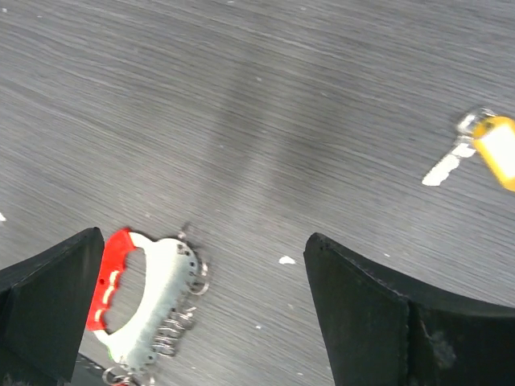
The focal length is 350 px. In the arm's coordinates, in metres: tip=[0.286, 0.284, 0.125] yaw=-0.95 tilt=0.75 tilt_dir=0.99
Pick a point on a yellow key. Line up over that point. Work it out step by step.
Yellow key: pixel (503, 145)
Going straight down, the gripper lands at: (253, 195)
Offset right in the image ≈ 0.144 m
Offset up in the image ≈ 0.038 m
Image right, in the arm's axes = (cos(yaw), sin(yaw)) = (cos(-0.95), sin(-0.95)) = (0.582, -0.813)
Image up, in the arm's axes = (-sin(yaw), cos(yaw)) = (0.813, 0.582)
Move = offset right × image right + offset up × image up = 0.144 × (0.582, -0.813) + 0.038 × (0.813, 0.582) = (0.115, -0.095) m
New position = tip + move = (0.286, 0.284) + (0.115, -0.095) = (0.401, 0.189) m
Distance to move = √(0.115² + (-0.095)²) = 0.149 m
Lined up to begin with (within 0.02 m)? 0.149 ≥ 0.02, so no
